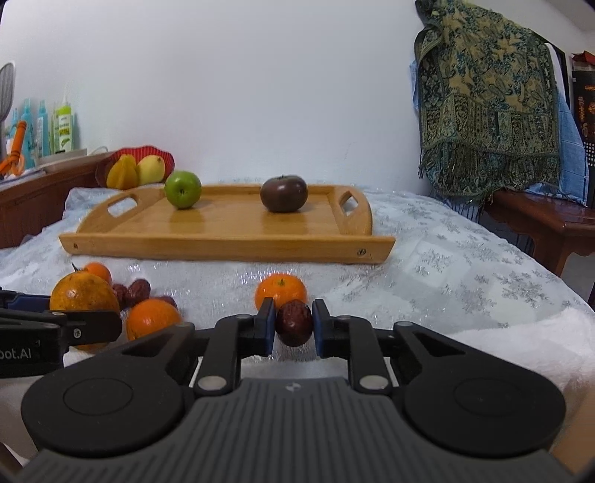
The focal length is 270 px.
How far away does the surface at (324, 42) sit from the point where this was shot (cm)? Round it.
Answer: Around 66 cm
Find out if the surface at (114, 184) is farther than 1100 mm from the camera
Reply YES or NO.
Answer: NO
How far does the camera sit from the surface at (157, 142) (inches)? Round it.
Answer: Around 29 in
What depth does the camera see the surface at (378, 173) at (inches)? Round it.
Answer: Around 31 in
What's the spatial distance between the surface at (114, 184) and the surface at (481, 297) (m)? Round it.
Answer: Around 0.72 m
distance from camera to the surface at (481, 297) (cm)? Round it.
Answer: Around 21 cm
